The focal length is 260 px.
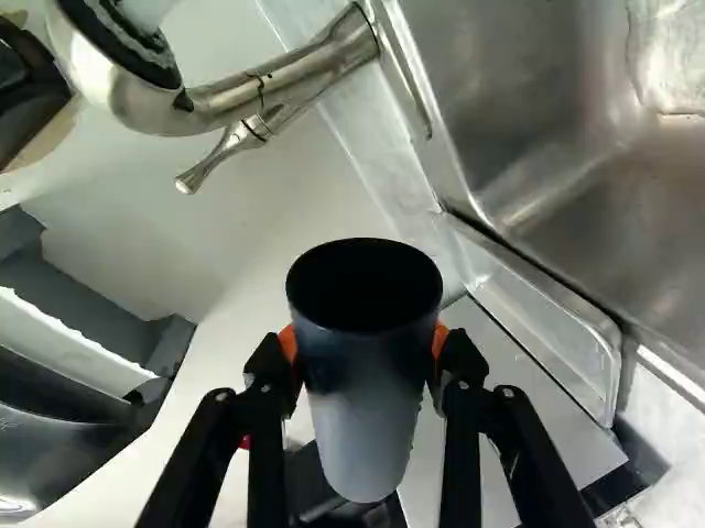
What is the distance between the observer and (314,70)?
252 millimetres

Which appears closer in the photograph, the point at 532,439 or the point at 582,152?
the point at 532,439

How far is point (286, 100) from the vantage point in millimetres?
252

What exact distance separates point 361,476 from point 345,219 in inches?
15.76

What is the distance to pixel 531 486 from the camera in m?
0.09

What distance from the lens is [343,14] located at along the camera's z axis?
251 millimetres

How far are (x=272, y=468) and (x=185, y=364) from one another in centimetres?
60.5

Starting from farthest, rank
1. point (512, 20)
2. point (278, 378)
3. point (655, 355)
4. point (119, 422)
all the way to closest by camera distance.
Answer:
1. point (119, 422)
2. point (512, 20)
3. point (655, 355)
4. point (278, 378)

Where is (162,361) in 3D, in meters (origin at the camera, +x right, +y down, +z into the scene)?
(-0.318, 0.140, 0.416)

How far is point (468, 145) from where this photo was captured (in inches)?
12.17

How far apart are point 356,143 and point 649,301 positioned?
0.38m

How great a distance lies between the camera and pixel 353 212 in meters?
0.48

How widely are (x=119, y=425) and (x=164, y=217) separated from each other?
299 mm

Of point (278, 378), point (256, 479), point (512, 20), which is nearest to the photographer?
point (256, 479)

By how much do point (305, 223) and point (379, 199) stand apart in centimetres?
13.8

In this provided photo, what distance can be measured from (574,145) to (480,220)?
131mm

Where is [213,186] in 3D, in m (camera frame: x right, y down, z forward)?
(-0.231, -0.135, 0.407)

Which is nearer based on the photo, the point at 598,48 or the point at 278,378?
the point at 278,378

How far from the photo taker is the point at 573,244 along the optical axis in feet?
0.88

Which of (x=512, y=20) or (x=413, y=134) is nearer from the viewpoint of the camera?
(x=512, y=20)

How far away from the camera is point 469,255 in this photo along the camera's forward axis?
0.50 metres

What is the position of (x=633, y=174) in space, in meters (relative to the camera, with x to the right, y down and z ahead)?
(0.280, -0.103, 0.264)

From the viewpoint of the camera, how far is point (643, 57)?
242mm
